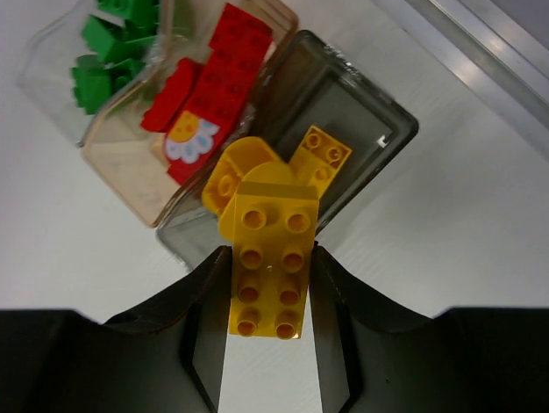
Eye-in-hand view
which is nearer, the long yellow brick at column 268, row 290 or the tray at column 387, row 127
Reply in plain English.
Out of the long yellow brick at column 268, row 290 and the tray at column 387, row 127, closest to the camera is the long yellow brick.

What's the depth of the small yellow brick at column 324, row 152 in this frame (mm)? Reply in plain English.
The small yellow brick at column 324, row 152 has a depth from the camera of 226mm.

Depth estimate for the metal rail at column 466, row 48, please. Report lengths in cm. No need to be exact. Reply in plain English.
In this image, the depth of the metal rail at column 466, row 48 is roughly 22cm.

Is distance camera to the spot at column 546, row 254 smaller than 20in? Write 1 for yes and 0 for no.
1

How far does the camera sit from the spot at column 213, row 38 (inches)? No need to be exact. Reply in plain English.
The spot at column 213, row 38 sits 9in from the camera.

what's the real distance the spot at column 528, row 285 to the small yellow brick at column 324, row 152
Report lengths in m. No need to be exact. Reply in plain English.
From the spot at column 528, row 285 to the small yellow brick at column 324, row 152 it is 0.15m.

